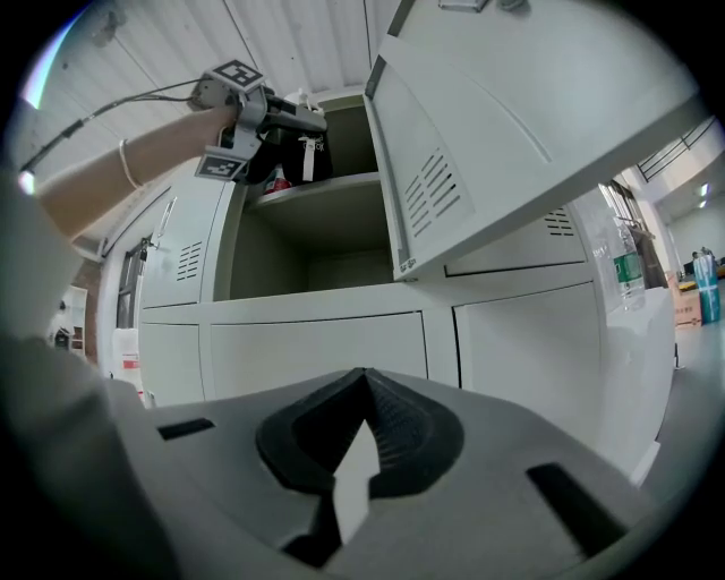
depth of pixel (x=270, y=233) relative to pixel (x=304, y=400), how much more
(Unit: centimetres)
approximately 29.0 cm
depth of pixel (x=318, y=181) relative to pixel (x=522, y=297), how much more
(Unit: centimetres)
approximately 12.0 cm
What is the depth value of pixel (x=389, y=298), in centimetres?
approximately 16.5 cm
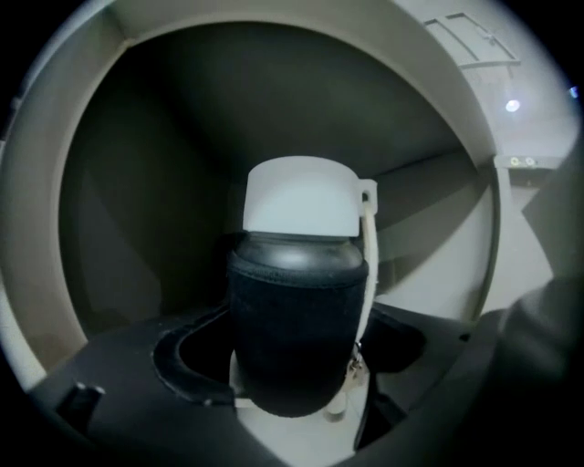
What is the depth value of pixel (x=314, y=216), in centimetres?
approximately 8.0 cm
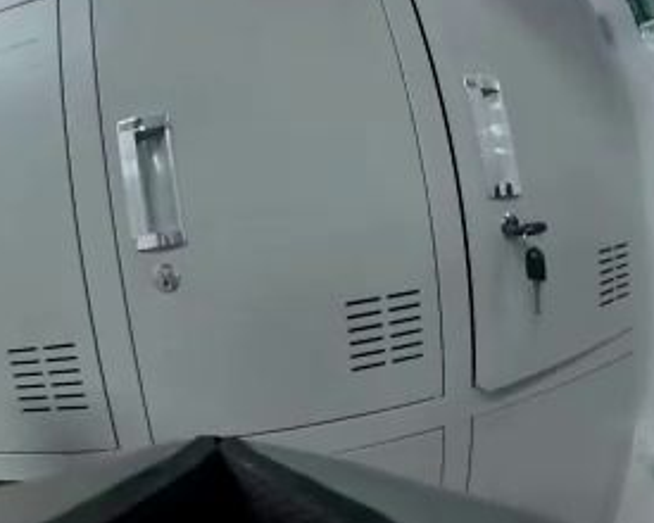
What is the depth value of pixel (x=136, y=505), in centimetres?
approximately 5.8 cm
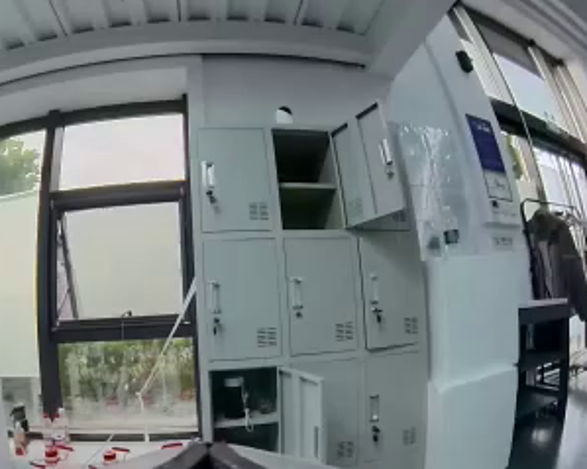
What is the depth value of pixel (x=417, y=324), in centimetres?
approximately 115.4 cm
